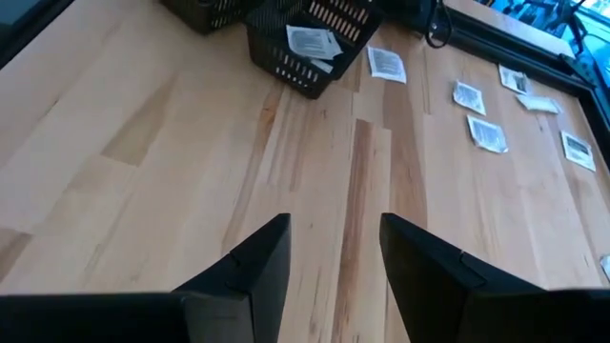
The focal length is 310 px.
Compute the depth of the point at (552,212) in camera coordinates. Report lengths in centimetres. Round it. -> 38
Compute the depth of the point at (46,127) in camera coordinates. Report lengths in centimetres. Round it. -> 24
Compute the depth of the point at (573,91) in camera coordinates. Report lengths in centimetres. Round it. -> 53
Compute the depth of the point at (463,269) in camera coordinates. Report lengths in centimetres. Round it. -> 7
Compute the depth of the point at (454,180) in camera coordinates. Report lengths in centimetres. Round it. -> 35
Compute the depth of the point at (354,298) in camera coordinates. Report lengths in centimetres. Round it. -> 25
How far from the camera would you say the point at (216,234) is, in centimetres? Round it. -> 24
